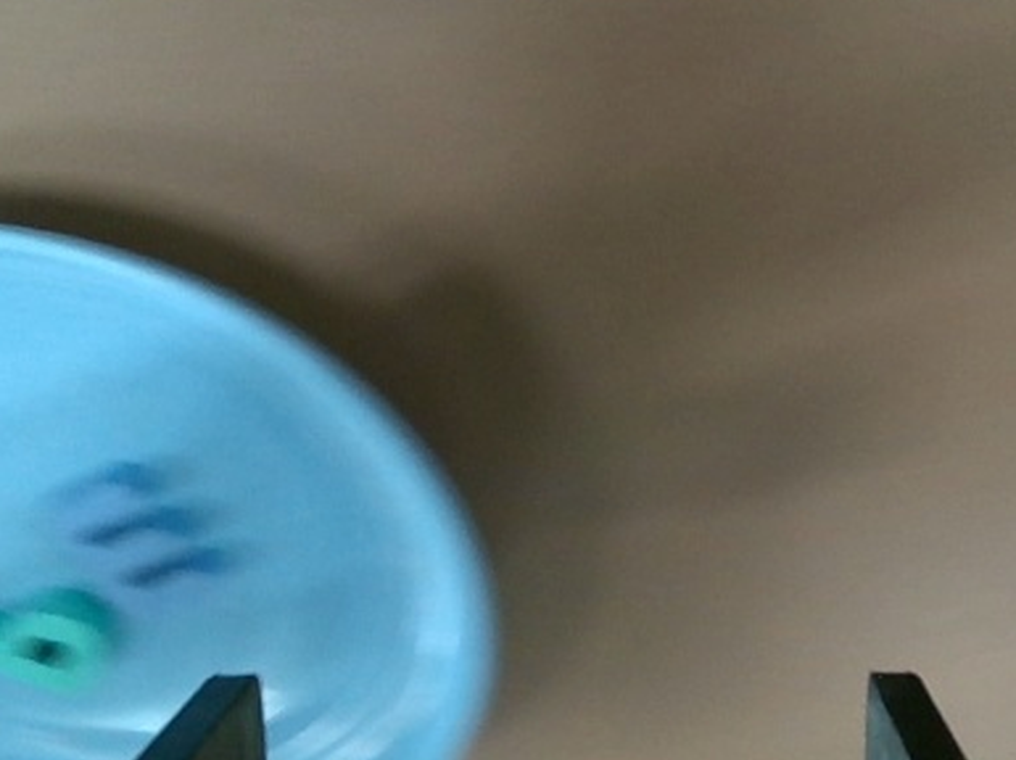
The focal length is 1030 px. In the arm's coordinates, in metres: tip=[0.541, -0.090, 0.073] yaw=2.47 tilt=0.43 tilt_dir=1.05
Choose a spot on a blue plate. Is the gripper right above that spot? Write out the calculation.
Blue plate: pixel (83, 489)
Where the gripper would land: (560, 415)
Error right in the image ≈ -0.106 m
Error up in the image ≈ -0.008 m
Image right, in the arm's axes = (cos(yaw), sin(yaw)) = (cos(2.47), sin(2.47)) = (-0.783, 0.622)
Image up, in the arm's axes = (-sin(yaw), cos(yaw)) = (-0.622, -0.783)
Move = error right × image right + error up × image up = -0.106 × (-0.783, 0.622) + (-0.008) × (-0.622, -0.783) = (0.088, -0.060) m
New position = tip + move = (0.541, -0.090) + (0.088, -0.060) = (0.629, -0.150) m
Distance to move = √(0.088² + (-0.060)²) = 0.107 m
Lined up (within 0.02 m)? 0.107 ≥ 0.02, so no
